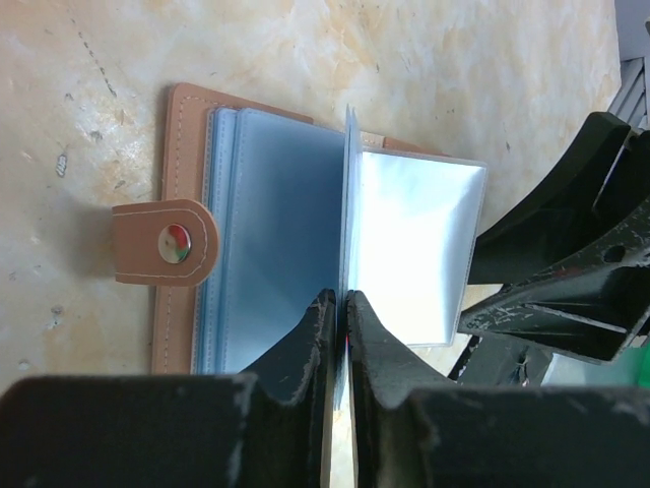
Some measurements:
camera-to-pixel (479, 332) distance ... 219mm.
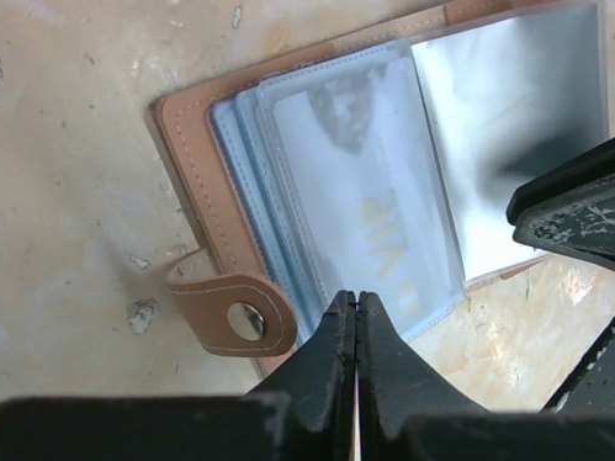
camera-to-pixel (430, 126) distance ... 175mm.
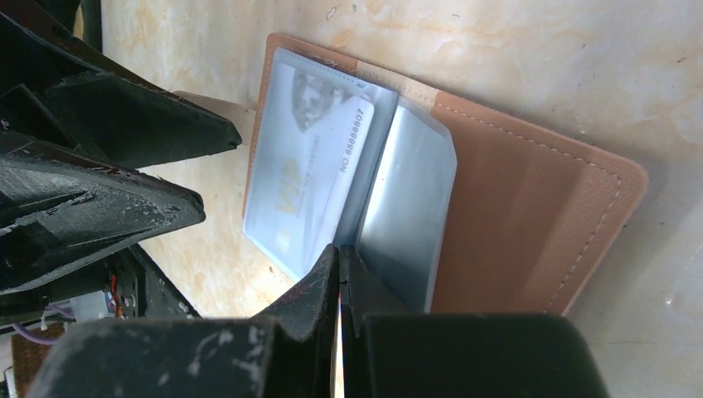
camera-to-pixel (573, 292) distance ... 97mm.
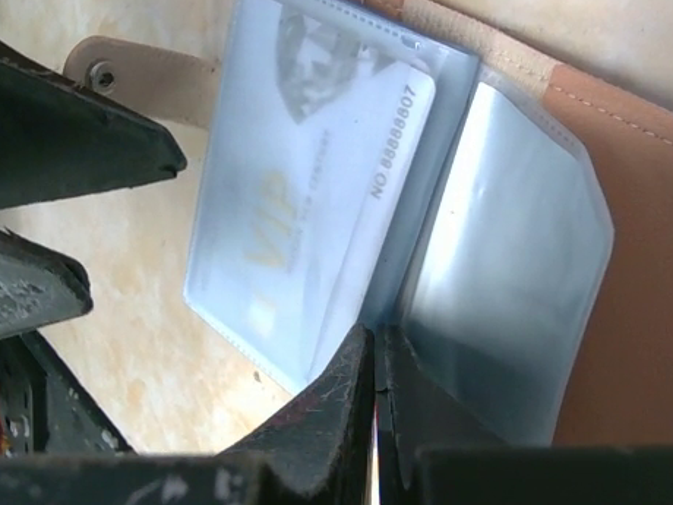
camera-to-pixel (460, 259) distance ... 125mm.
